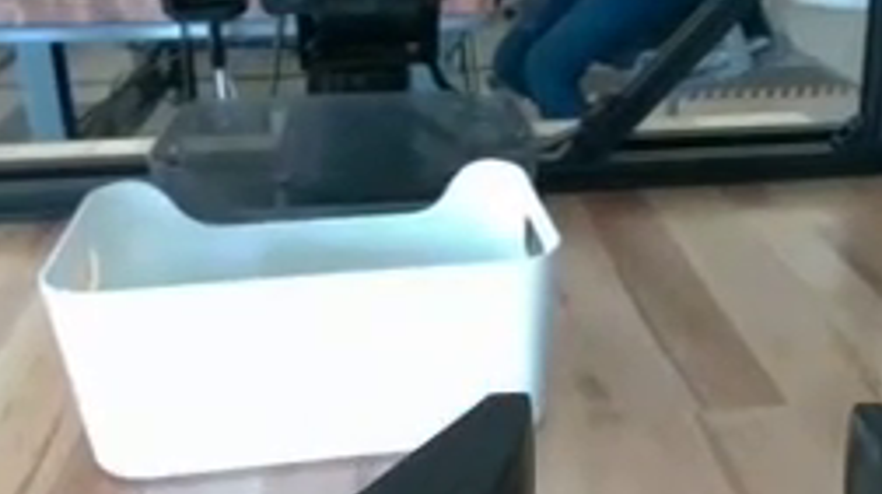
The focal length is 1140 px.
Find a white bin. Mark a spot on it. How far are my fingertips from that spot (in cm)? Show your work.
Where the fingertips would meet: pixel (715, 462), depth ≈ 11.0 cm
White bin: pixel (278, 341), depth ≈ 42.6 cm
Forward = object depth - fingertip depth = 42.6 - 11.0 = 31.6 cm
Right of the fingertips ≈ -13.5 cm
Down from the fingertips ≈ 1.0 cm
Straight-line distance = sqrt(forward^2 + right^2 + down^2) = sqrt(31.6^2 + (-13.5)^2 + 1.0^2) = 34.4 cm
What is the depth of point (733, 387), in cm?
50.9
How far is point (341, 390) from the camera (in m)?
0.44
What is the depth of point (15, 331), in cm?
55.8
